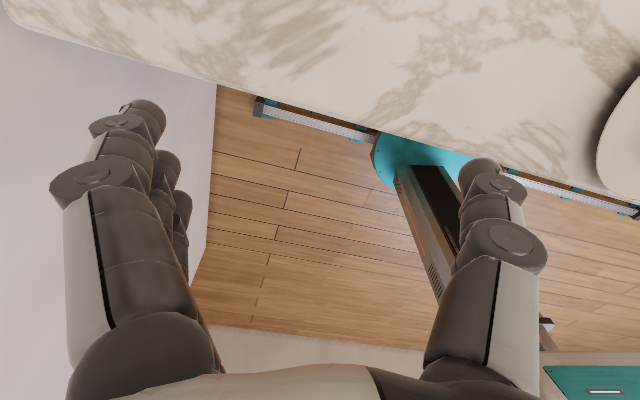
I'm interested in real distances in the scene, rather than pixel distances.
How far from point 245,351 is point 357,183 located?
6.093 ft

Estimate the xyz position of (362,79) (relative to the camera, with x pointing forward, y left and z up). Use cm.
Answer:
(28.2, -4.3, 12.1)

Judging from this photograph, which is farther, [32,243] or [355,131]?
[355,131]

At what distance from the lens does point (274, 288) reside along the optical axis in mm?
2169

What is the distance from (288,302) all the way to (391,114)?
7.297 ft

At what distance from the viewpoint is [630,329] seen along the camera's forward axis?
2.678 m

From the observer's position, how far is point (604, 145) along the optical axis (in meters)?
0.314

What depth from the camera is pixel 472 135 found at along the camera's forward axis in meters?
0.323

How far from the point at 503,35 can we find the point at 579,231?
219.6 cm

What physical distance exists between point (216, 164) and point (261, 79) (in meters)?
1.273

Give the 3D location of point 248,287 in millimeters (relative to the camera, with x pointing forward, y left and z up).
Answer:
(2155, 550, -673)

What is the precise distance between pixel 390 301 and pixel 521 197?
7.902ft

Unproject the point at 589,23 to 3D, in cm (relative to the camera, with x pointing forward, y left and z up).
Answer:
(25.4, -24.4, 16.0)

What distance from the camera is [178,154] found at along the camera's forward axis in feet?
2.997

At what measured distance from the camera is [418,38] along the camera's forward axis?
0.260 meters

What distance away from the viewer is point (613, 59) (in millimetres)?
274

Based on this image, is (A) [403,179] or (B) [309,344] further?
(B) [309,344]

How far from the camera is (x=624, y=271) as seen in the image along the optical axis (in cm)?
209.3

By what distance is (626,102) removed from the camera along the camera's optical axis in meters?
0.283

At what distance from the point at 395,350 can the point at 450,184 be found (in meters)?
2.376

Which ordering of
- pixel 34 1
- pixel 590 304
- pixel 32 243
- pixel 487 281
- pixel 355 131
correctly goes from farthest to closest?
pixel 590 304 → pixel 355 131 → pixel 32 243 → pixel 34 1 → pixel 487 281

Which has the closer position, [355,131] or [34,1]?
[34,1]

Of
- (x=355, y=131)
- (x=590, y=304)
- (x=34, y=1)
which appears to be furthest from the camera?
(x=590, y=304)
